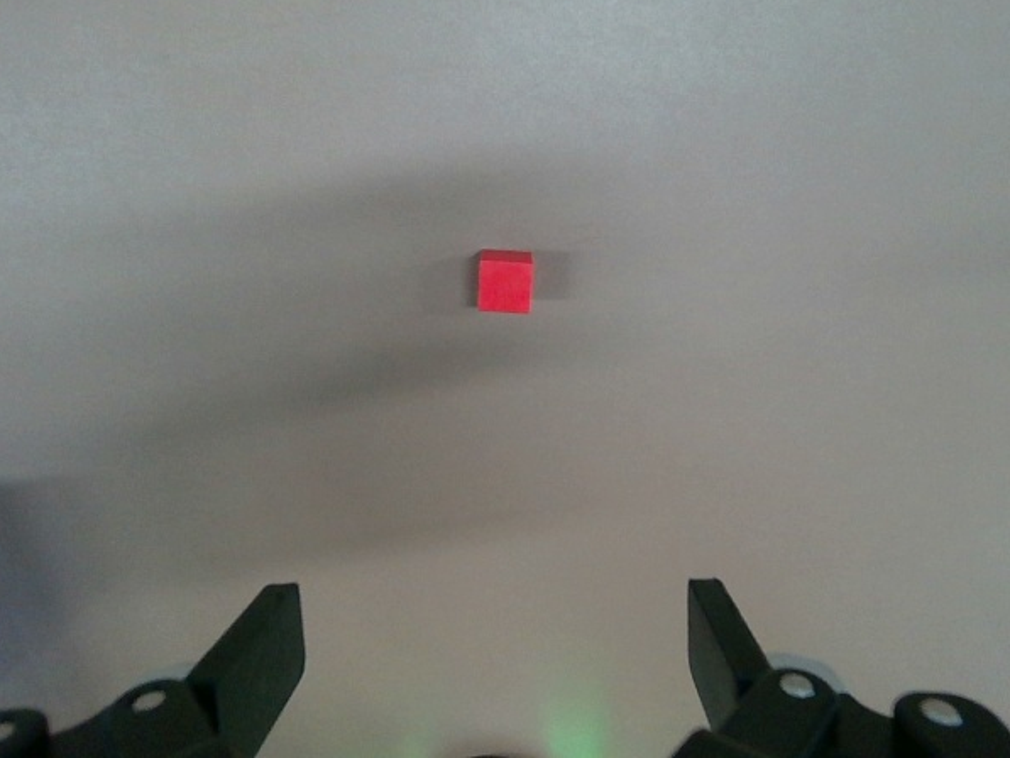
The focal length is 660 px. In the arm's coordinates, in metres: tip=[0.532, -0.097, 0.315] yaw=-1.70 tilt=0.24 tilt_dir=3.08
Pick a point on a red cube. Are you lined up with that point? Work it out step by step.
Red cube: at (505, 281)
Spot straight below the gripper: (511, 296)
Gap right in the picture ≈ -0.003 m
Gap up in the picture ≈ 0.010 m
Picture right, in the arm's axes = (cos(yaw), sin(yaw)) = (cos(-1.70), sin(-1.70)) = (-0.129, -0.992)
Picture up, in the arm's axes = (-sin(yaw), cos(yaw)) = (0.992, -0.129)
Move = gap right · picture right + gap up · picture up = -0.003 · (-0.129, -0.992) + 0.010 · (0.992, -0.129) = (0.010, 0.002) m
Goal = tip + move = (0.532, -0.097) + (0.010, 0.002) = (0.542, -0.095) m
Distance to move = √(0.010² + 0.002²) = 0.010 m
Lined up (within 0.02 m)? 0.010 < 0.02, so yes
